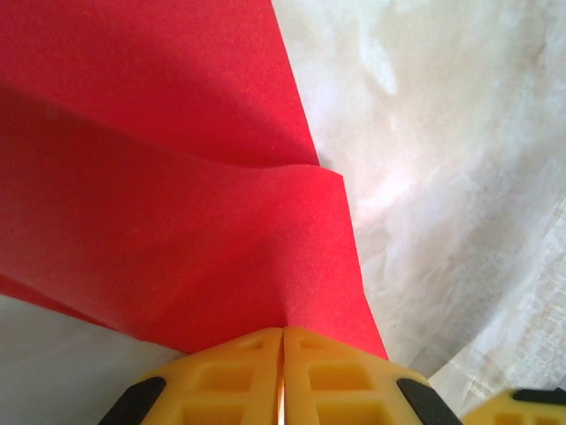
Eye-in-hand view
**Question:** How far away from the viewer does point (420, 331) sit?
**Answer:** 14.3 cm.

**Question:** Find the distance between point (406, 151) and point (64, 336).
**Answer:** 9.4 cm.

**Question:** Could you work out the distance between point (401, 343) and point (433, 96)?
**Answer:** 9.2 cm.

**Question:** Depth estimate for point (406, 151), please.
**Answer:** 10.1 cm.

